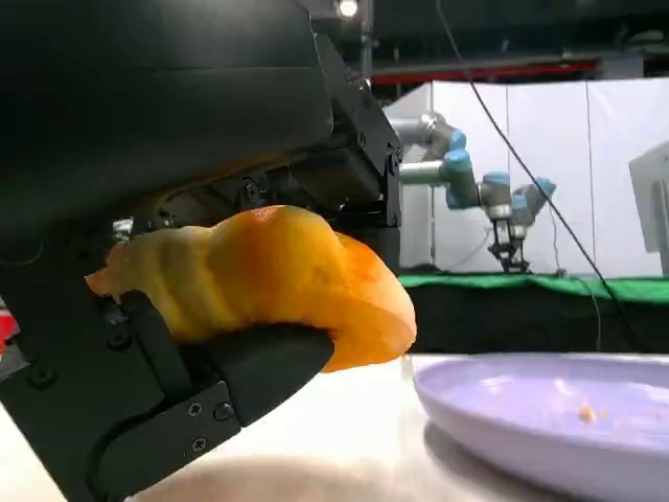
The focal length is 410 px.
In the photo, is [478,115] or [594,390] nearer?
[594,390]

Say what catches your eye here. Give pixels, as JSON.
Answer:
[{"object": "bread", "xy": [260, 282]}]

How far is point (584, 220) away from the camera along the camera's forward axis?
195.4cm

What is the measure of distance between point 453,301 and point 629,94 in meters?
1.909

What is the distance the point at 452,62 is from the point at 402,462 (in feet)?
13.785

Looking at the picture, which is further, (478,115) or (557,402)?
(478,115)

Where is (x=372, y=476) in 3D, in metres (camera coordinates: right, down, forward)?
(0.013, 0.089, 0.163)

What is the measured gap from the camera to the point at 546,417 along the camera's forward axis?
0.745 feet

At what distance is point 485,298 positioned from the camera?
0.795 m

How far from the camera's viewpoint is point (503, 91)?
2.074 m

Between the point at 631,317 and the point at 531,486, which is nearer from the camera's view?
the point at 531,486

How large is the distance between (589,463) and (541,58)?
4.522 meters

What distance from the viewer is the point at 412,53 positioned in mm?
3860

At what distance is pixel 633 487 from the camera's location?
0.389 ft

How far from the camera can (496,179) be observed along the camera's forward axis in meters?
1.186

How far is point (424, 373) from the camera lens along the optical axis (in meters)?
0.234

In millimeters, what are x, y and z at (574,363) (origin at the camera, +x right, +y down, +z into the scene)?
(163, 78, 285)

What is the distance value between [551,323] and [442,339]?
20.2 centimetres
